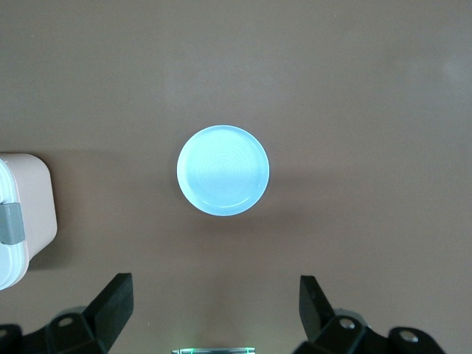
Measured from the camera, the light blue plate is 58.6 cm away.
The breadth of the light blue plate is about 18.4 cm.
